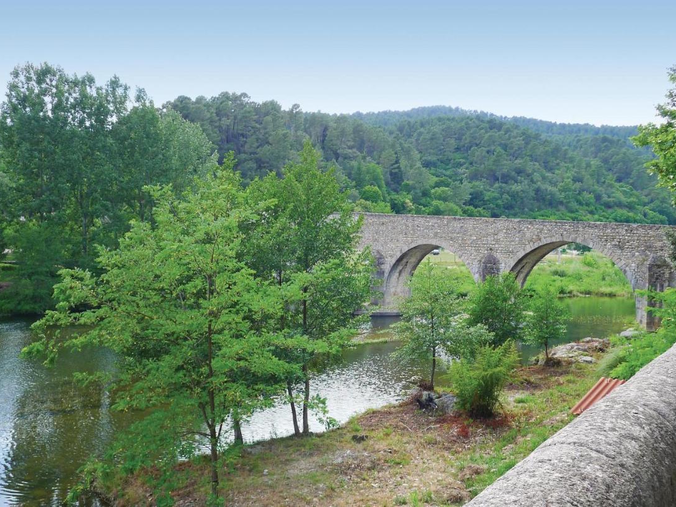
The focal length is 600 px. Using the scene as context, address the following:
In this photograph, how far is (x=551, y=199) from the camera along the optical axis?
6455cm

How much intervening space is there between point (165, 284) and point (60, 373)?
11.2m

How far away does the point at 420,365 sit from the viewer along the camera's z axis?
1966cm

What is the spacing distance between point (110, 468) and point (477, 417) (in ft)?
24.6

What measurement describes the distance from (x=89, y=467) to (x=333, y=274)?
4.94 metres

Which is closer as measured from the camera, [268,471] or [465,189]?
[268,471]

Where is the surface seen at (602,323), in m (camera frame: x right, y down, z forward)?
(12.03, 3.18, 26.93)

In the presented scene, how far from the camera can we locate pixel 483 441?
1169 cm

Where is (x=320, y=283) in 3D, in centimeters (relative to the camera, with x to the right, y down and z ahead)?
(-32, 55, 1116)

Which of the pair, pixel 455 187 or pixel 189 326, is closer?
pixel 189 326

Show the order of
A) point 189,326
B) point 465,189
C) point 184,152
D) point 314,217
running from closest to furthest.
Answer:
point 189,326
point 314,217
point 184,152
point 465,189

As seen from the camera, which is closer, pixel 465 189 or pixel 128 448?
pixel 128 448

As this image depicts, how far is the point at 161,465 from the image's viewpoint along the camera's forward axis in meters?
8.98

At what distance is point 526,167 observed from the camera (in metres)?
69.8

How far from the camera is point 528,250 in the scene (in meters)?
23.9

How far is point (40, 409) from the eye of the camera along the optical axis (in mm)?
14603

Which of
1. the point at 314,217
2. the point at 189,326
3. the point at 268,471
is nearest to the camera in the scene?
the point at 189,326

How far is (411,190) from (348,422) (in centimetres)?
5660

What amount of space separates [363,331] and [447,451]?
1367 cm

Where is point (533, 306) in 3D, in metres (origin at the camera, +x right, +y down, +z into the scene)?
(6.19, 1.68, 18.82)

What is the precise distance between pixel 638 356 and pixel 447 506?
11.6ft

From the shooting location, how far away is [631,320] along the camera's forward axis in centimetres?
2565

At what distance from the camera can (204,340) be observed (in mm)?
9361
